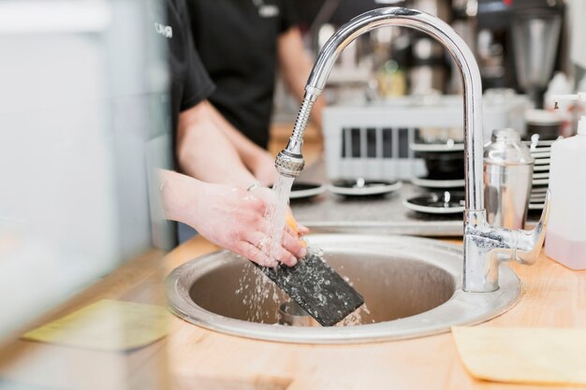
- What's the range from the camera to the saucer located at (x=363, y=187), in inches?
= 81.8
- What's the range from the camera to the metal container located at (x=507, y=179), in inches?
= 65.9
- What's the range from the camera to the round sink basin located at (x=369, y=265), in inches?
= 69.4
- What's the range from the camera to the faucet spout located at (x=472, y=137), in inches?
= 57.5
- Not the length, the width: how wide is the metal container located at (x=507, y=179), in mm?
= 73
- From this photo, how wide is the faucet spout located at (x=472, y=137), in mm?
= 278
